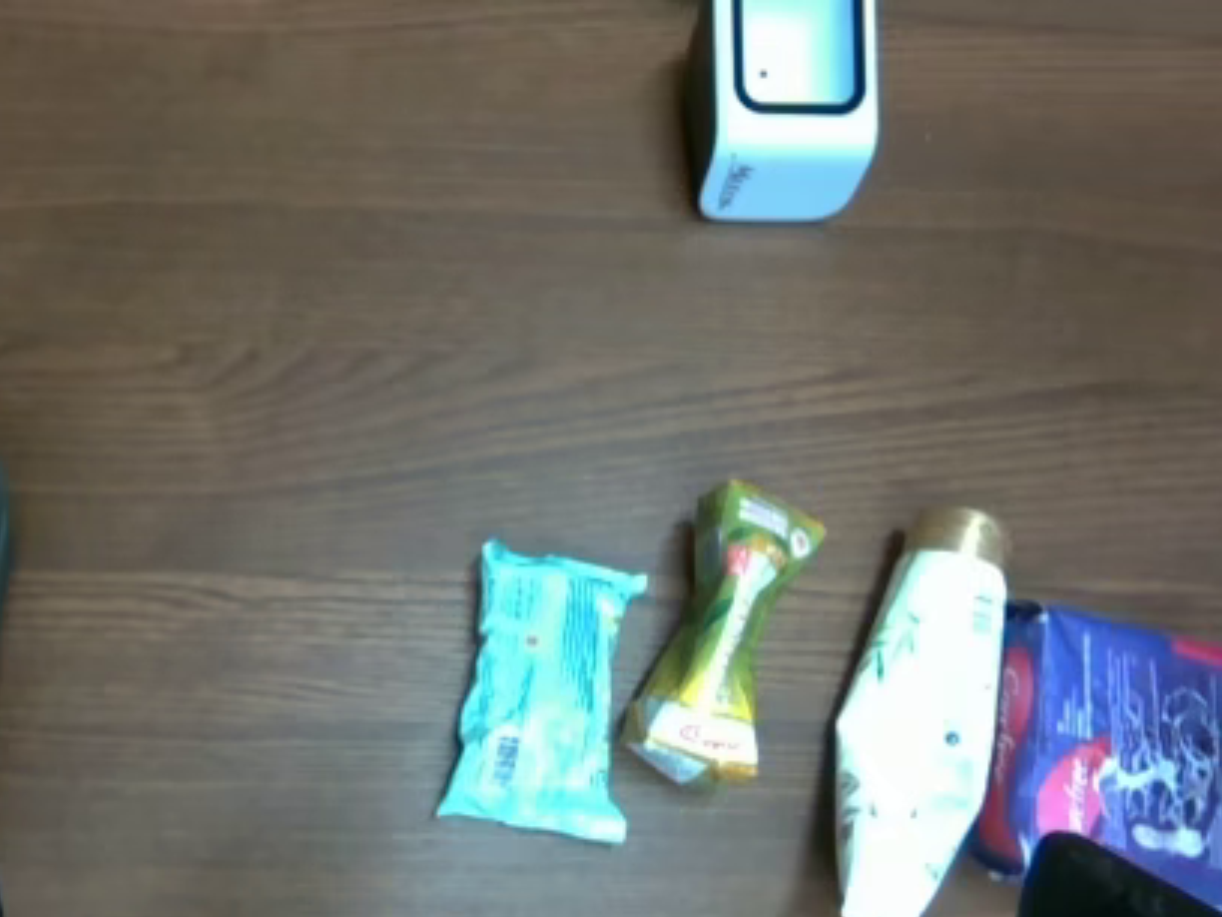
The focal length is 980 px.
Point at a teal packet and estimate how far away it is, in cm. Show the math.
Pixel: (537, 732)
Edges: (530, 830), (576, 561)
Span in the image = sqrt((576 - 530)^2 + (830 - 561)^2) = 273 px
Actual span: about 12.4 cm
Distance = focal length * actual span / span in the image = 980 * 12.4 / 273 = 44.5 cm
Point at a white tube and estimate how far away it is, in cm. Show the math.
Pixel: (917, 714)
Edges: (836, 728), (988, 742)
Span in the image = sqrt((988 - 836)^2 + (742 - 728)^2) = 153 px
Actual span: about 6.7 cm
Distance = focal length * actual span / span in the image = 980 * 6.7 / 153 = 42.9 cm
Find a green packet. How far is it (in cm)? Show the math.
Pixel: (759, 537)
Edges: (680, 784), (763, 493)
Span in the image = sqrt((763 - 680)^2 + (784 - 493)^2) = 303 px
Actual span: about 13.6 cm
Distance = focal length * actual span / span in the image = 980 * 13.6 / 303 = 44.0 cm
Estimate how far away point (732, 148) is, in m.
0.512
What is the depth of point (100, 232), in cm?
52.1
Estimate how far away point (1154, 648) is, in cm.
44.1
